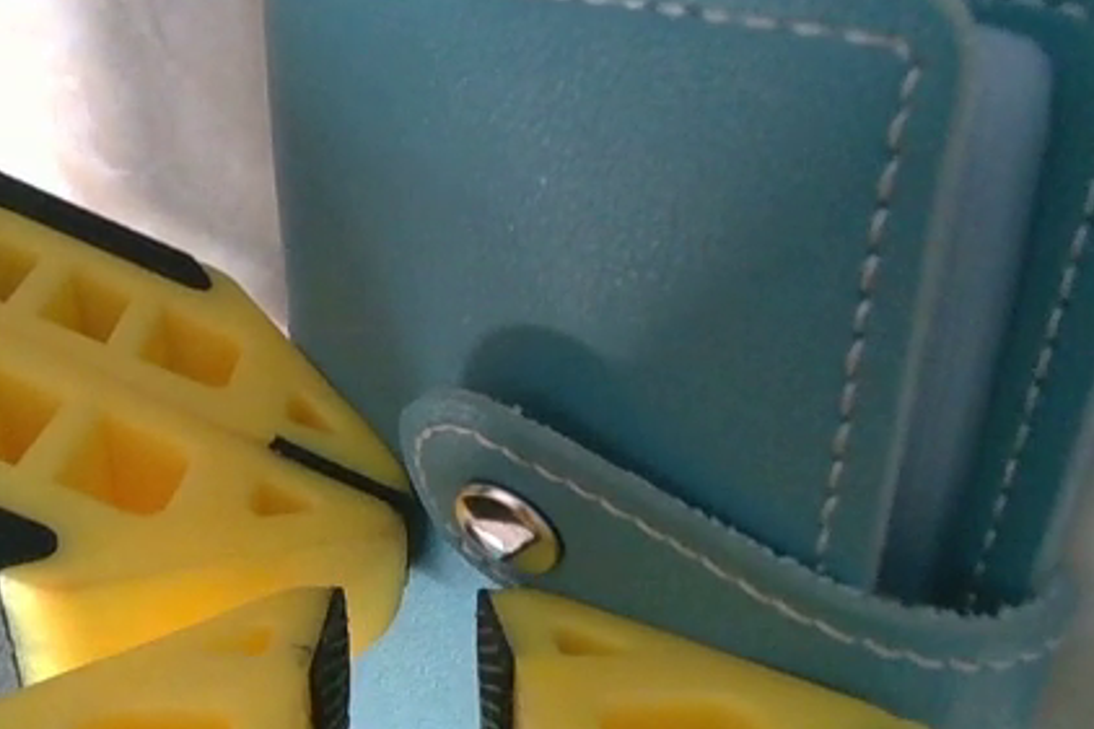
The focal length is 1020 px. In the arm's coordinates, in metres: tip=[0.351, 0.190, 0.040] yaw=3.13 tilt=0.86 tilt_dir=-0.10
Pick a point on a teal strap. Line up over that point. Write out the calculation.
Teal strap: at (721, 566)
Where the gripper would land: (475, 600)
Error right in the picture ≈ 0.026 m
Error up in the picture ≈ 0.020 m
Picture right, in the arm's axes = (cos(yaw), sin(yaw)) = (cos(3.13), sin(3.13)) = (-1.000, 0.012)
Picture up, in the arm's axes = (-sin(yaw), cos(yaw)) = (-0.012, -1.000)
Move = error right × picture right + error up × picture up = 0.026 × (-1.000, 0.012) + 0.020 × (-0.012, -1.000) = (-0.026, -0.020) m
New position = tip + move = (0.351, 0.190) + (-0.026, -0.020) = (0.325, 0.170) m
Length of the move = √((-0.026)² + (-0.020)²) = 0.033 m
Lined up to begin with (within 0.02 m)? 0.033 ≥ 0.02, so no
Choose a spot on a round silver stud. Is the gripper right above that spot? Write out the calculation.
Round silver stud: at (501, 527)
Where the gripper would land: (475, 600)
Error right in the picture ≈ 0.007 m
Error up in the picture ≈ 0.013 m
Picture right, in the arm's axes = (cos(yaw), sin(yaw)) = (cos(3.13), sin(3.13)) = (-1.000, 0.012)
Picture up, in the arm's axes = (-sin(yaw), cos(yaw)) = (-0.012, -1.000)
Move = error right × picture right + error up × picture up = 0.007 × (-1.000, 0.012) + 0.013 × (-0.012, -1.000) = (-0.007, -0.013) m
New position = tip + move = (0.351, 0.190) + (-0.007, -0.013) = (0.344, 0.177) m
Length of the move = √((-0.007)² + (-0.013)²) = 0.015 m
Lined up (within 0.02 m)? 0.015 < 0.02, so yes
